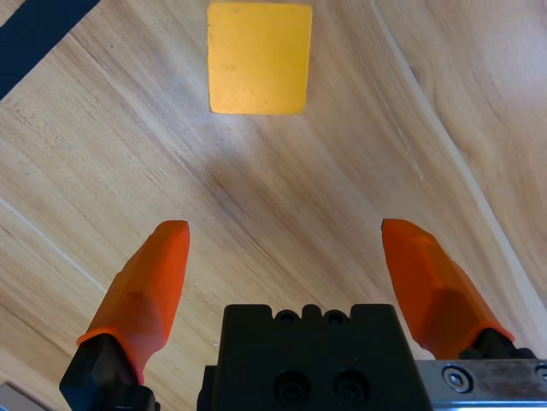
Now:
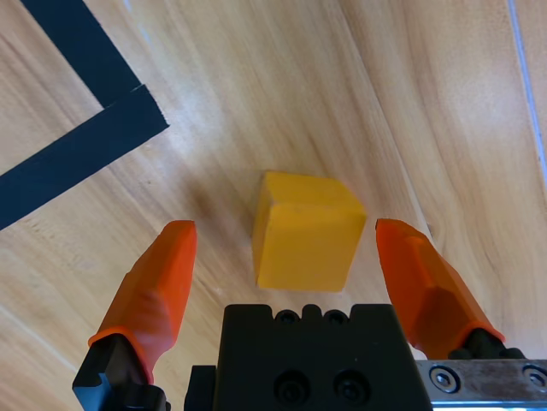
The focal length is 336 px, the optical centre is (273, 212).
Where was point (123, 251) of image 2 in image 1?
[99, 127]
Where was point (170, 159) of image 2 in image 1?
[127, 17]
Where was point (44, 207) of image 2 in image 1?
[20, 85]
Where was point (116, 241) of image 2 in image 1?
[91, 116]
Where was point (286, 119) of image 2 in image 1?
out of view
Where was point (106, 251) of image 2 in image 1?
[84, 128]
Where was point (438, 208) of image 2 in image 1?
[418, 44]
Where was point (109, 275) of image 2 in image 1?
[91, 155]
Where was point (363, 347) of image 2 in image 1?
on the gripper
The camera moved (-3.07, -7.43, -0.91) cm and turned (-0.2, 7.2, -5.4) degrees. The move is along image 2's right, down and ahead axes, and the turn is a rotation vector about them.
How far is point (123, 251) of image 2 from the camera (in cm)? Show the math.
In image 1: (99, 127)
Lens distortion: small
Without the rotation = (99, 127) rotated by (0.2, -7.2, 5.4) degrees = (51, 100)
Parallax in y = 100 - 251 = -151 px
Pixels from centre = 100 - 212 = -112 px
Depth = (focal length * move down - pixels from centre * move ahead) / parallax = (336 * (-7.43) - (-112) * (-0.91)) / (-151) = (-2496.48 - 101.92) / (-151) = -2598.4 / (-151) = 17.2 cm
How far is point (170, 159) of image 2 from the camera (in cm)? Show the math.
In image 1: (127, 17)
Lens distortion: small
Without the rotation = (127, 17) rotated by (0.2, -7.2, 5.4) degrees = (94, -13)
Parallax in y = -13 - 159 = -172 px
Pixels from centre = -13 - 212 = -225 px
Depth = (focal length * move down - pixels from centre * move ahead) / parallax = (336 * (-7.43) - (-225) * (-0.91)) / (-172) = (-2496.48 - 204.75) / (-172) = -2701.23 / (-172) = 15.7 cm
